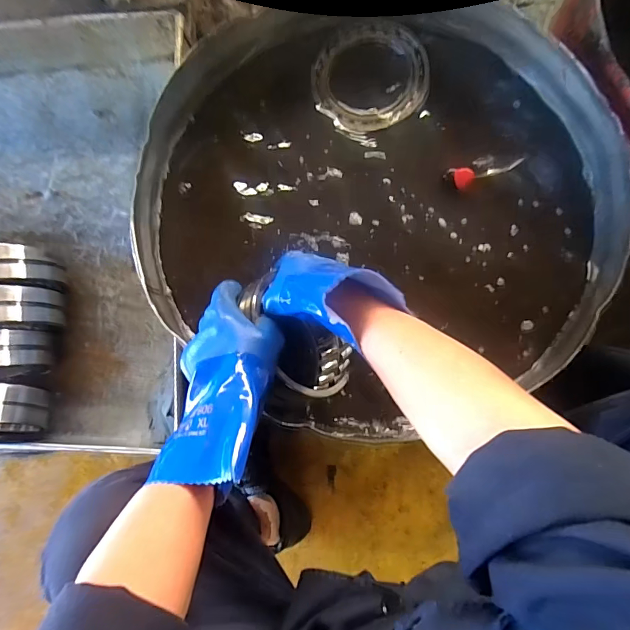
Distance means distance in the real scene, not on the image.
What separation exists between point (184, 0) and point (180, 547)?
37.88 inches

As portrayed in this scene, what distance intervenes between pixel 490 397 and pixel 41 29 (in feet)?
2.98

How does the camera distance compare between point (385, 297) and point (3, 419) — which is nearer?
point (385, 297)

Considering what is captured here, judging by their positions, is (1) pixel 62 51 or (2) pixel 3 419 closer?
(2) pixel 3 419

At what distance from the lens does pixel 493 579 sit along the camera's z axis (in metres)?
0.20

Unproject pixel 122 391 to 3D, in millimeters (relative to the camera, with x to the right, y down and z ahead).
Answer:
(-339, 135, 716)

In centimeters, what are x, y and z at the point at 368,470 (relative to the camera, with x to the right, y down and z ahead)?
(10.1, 29.6, 77.1)

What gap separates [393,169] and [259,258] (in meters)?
0.21

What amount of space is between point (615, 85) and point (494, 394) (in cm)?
44.8

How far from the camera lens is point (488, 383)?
0.890ft

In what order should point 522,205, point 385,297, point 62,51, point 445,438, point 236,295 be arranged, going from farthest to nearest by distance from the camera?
point 62,51
point 522,205
point 236,295
point 385,297
point 445,438

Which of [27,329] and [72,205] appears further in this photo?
[72,205]

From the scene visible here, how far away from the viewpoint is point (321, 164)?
1.791ft

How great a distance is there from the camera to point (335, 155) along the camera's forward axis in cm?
54.7

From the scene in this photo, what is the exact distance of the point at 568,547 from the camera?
0.18 metres

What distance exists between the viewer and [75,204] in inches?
29.85

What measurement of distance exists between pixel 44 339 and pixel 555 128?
2.713ft

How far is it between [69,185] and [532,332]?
81.5 centimetres

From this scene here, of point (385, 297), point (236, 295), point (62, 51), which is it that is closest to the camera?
point (385, 297)

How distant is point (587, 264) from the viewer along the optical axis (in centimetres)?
50.3

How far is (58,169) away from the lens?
30.09 inches

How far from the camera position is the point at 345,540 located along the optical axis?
757mm

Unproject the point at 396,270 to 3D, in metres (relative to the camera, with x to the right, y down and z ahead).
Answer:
(0.105, -0.056, 0.520)
